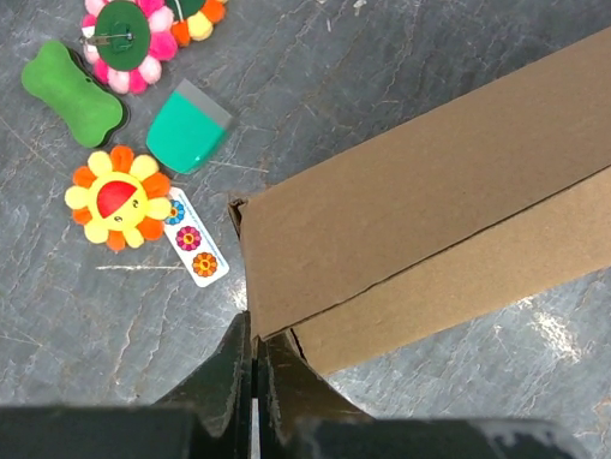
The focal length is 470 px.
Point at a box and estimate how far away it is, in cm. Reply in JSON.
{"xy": [497, 198], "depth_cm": 13.3}
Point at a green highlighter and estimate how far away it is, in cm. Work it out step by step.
Location: (187, 130)
Endpoints: (163, 162), (211, 99)
Size in the image = √((211 − 163)² + (162 − 99)²) = 79 px
Physical size ≈ 5.1 cm
Depth = focal length × physical size ÷ size in the image = 470 × 5.1 ÷ 79 = 30.3 cm
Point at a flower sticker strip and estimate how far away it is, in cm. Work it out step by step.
Location: (201, 256)
Endpoints: (173, 247), (204, 227)
Size in the image = √((204 − 173)² + (247 − 227)²) = 37 px
Physical size ≈ 2.6 cm
Depth = focal length × physical size ÷ size in the image = 470 × 2.6 ÷ 37 = 33.0 cm
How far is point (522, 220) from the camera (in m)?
0.132
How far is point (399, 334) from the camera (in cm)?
14.7
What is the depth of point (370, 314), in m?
0.147
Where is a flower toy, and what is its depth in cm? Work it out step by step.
Location: (118, 194)
Endpoints: (74, 181), (167, 217)
Size in the image = √((167 − 74)² + (217 − 181)²) = 100 px
Physical size ≈ 6.5 cm
Depth = focal length × physical size ÷ size in the image = 470 × 6.5 ÷ 100 = 30.6 cm
